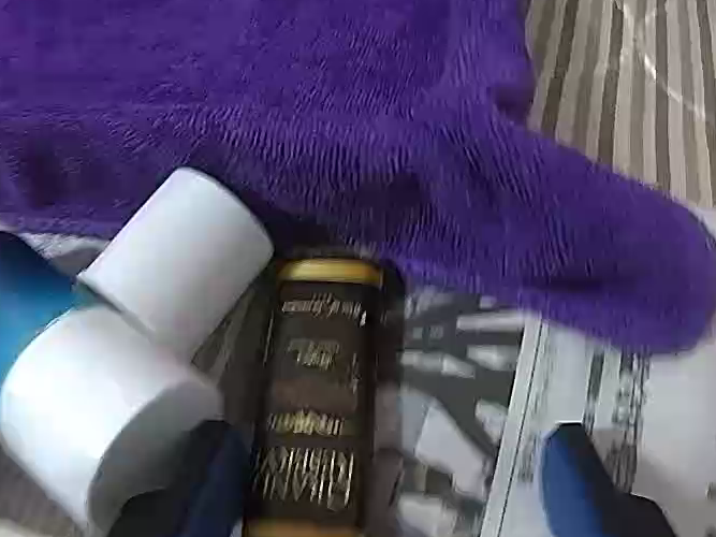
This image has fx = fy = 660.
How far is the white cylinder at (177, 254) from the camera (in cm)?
13.4
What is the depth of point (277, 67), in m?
0.182
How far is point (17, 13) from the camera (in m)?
0.212
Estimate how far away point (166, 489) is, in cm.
9.1
